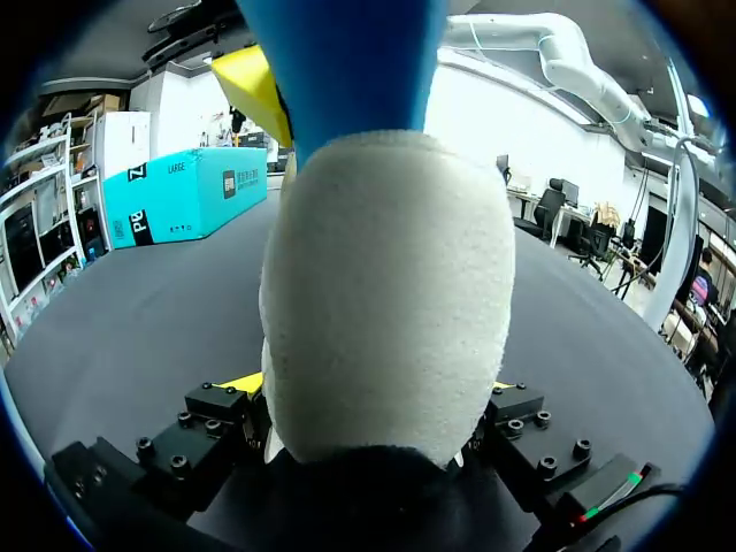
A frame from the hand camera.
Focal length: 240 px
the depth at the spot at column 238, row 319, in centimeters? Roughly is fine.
17 centimeters.
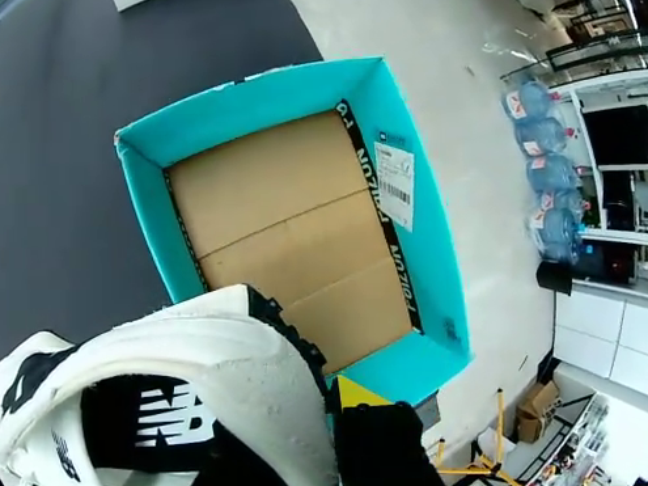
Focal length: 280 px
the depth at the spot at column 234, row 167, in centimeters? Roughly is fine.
36 centimeters.
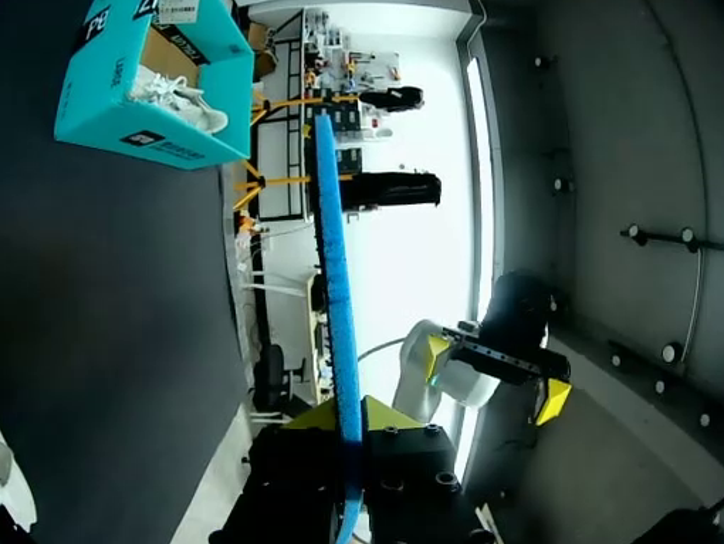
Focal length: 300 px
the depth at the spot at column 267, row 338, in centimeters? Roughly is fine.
325 centimeters.
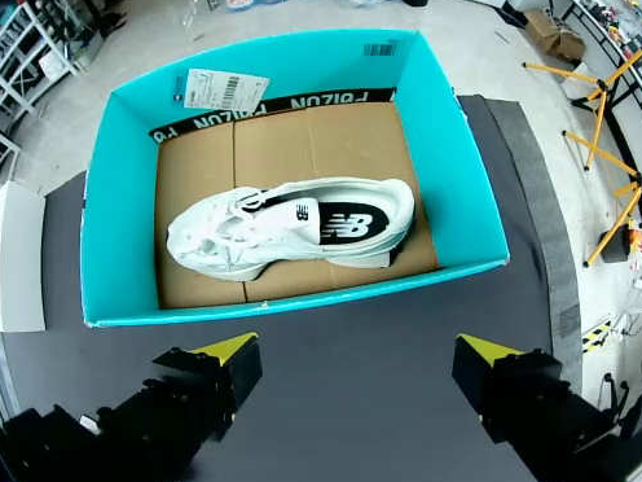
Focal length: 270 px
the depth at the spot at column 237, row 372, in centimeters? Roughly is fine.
9 centimeters.
